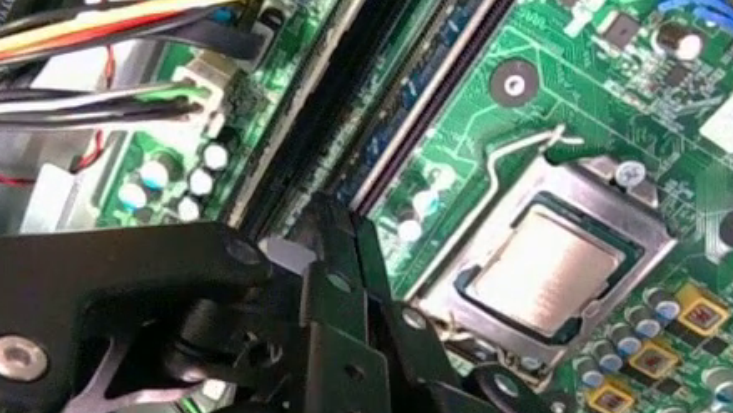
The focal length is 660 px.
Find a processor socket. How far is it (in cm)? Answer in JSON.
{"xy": [568, 244], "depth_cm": 17.7}
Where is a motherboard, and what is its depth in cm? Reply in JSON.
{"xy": [571, 132], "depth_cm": 16.7}
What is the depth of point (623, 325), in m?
0.189
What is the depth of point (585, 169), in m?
0.169
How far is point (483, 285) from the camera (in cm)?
18.8
